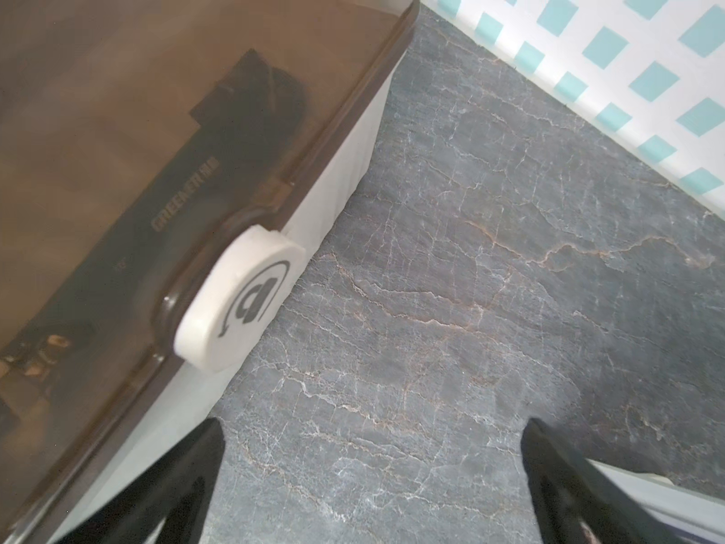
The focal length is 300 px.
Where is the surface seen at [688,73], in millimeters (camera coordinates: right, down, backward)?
(320, -182, -286)

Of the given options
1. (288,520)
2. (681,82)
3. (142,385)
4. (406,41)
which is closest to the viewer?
(142,385)

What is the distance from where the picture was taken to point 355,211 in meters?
0.275

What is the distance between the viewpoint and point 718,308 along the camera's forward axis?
29.1 centimetres

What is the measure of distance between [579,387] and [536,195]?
17.0cm

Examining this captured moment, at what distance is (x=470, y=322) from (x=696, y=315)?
0.754ft

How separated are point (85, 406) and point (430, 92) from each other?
350mm

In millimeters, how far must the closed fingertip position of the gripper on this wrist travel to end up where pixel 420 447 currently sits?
161

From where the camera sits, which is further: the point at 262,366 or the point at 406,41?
the point at 262,366

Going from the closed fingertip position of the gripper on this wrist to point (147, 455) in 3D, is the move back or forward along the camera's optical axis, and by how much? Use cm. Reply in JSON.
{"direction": "forward", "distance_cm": 3.2}

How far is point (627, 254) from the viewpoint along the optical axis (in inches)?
11.60

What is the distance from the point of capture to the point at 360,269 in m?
0.261

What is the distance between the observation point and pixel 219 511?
0.209 metres

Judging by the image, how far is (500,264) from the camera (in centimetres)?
27.7

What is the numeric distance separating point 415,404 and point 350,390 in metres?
0.052

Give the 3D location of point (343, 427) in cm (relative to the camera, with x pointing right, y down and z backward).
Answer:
(-1.4, 10.8, -23.0)

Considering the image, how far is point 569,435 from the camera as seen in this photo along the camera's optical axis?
24.5 cm

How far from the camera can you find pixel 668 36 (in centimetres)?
27.7

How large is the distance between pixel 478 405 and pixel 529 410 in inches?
1.68

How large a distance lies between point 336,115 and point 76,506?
0.149 meters

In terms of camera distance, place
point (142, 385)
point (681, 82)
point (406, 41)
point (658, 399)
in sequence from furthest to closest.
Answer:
point (681, 82)
point (658, 399)
point (406, 41)
point (142, 385)

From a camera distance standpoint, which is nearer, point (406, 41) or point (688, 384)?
point (406, 41)

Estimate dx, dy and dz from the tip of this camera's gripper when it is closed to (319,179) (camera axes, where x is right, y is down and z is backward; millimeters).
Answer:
(-21, -86, -36)

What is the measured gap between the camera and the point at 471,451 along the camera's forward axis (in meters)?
0.235

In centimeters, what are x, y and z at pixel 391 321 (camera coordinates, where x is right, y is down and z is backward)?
(2.5, 3.8, -25.3)

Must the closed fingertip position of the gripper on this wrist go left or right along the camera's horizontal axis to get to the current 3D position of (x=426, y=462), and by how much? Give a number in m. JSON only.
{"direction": "right", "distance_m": 0.046}

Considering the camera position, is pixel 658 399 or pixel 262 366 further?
pixel 658 399
